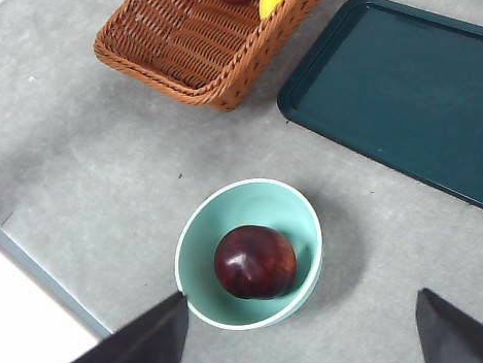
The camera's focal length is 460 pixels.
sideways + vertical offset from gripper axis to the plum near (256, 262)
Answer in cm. left: 3.3 cm / down: 10.1 cm
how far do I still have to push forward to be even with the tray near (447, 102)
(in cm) 31.4 cm
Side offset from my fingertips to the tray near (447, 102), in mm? right: 131 mm
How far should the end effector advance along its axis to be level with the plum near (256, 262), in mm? 199 mm
